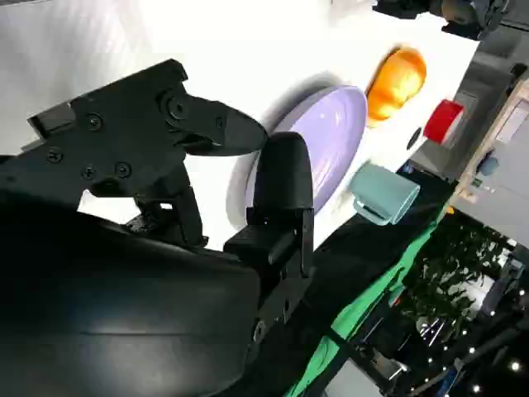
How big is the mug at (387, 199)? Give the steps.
Actual span ≈ 10.9 cm
Endpoints: (351, 181), (407, 209)
Span in the image = sqrt((407 - 351)^2 + (209 - 181)^2) = 63 px
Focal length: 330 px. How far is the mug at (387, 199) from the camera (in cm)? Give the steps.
Distance = focal length * actual span / span in the image = 330 * 10.9 / 63 = 57.1 cm
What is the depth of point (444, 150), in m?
2.106
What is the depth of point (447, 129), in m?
0.717
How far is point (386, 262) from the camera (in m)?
0.978
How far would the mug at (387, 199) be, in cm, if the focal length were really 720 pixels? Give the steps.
Distance = focal length * actual span / span in the image = 720 * 10.9 / 63 = 124.6 cm
